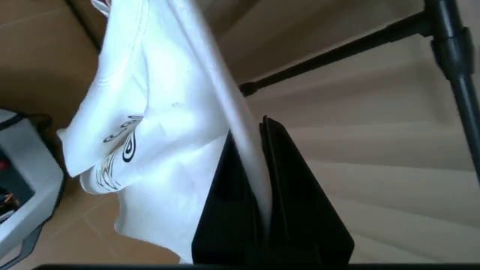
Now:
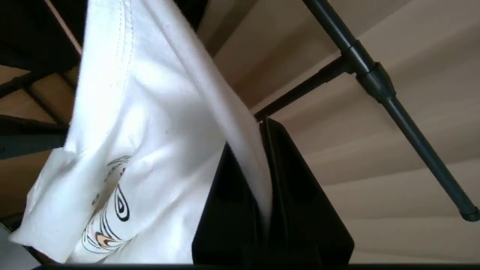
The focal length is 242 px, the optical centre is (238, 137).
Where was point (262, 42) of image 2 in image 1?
out of view
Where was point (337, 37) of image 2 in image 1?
out of view
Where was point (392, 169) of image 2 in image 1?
[420, 163]
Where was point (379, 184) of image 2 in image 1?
[399, 174]
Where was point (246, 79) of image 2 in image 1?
[292, 31]
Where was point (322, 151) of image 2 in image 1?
[350, 127]
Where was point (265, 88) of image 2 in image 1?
[311, 44]
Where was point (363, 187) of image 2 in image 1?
[381, 173]
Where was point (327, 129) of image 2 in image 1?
[364, 104]
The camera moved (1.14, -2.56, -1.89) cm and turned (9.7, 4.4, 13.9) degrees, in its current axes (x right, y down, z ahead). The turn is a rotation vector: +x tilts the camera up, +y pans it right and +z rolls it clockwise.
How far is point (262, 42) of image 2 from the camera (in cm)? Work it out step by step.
Same point in image 1: out of view, so can't triangulate
Depth ≈ 65.0 cm
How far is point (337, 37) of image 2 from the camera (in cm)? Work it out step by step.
Same point in image 1: out of view, so can't triangulate
Depth ≈ 28.5 cm
